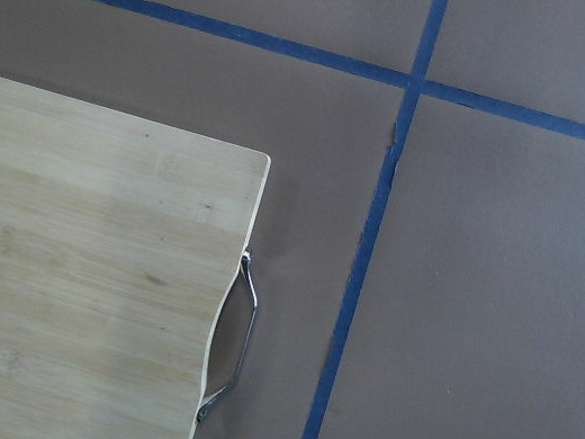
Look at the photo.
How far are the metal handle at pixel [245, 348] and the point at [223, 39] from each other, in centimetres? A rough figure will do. Around 21 cm.
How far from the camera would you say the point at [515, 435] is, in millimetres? Around 352 mm.
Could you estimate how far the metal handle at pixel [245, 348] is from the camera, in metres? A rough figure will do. It's about 0.36 m away.
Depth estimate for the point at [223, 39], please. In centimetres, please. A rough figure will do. Its depth is about 36 cm.
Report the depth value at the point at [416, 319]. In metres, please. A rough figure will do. It's 0.35 m away.
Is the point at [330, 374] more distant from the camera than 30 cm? Yes.
